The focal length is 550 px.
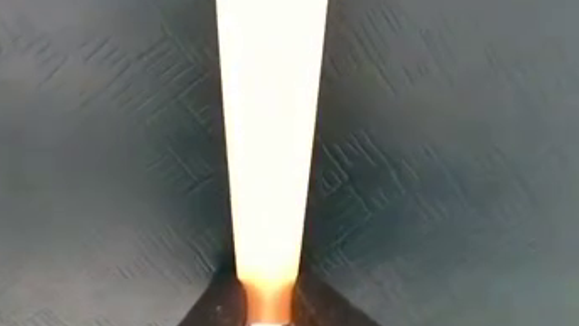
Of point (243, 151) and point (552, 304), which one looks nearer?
point (243, 151)

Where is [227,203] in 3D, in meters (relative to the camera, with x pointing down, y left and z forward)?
(0.008, 0.013, 0.108)

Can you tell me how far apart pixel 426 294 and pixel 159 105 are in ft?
0.217

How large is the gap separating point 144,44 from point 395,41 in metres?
0.045

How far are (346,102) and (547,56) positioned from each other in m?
0.036

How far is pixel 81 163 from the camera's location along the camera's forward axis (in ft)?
0.333

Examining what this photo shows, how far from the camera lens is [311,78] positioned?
0.091 metres

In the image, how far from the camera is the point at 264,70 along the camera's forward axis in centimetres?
8.9

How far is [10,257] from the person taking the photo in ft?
0.346

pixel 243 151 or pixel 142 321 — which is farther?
pixel 142 321

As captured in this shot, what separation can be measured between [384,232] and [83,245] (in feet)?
0.199

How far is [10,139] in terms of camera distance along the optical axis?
0.099 meters

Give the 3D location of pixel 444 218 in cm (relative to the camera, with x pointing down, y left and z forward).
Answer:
(1.1, -3.0, 11.1)

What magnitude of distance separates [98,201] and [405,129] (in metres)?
0.060

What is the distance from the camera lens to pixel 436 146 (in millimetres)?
107

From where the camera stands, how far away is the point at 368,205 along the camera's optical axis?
4.32 inches

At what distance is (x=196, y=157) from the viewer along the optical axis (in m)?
0.105

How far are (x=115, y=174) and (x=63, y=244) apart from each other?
1.9 centimetres

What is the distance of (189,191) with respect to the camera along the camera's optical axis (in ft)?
0.349

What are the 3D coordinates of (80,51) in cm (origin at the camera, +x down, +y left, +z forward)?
(-2.0, 3.8, 9.7)
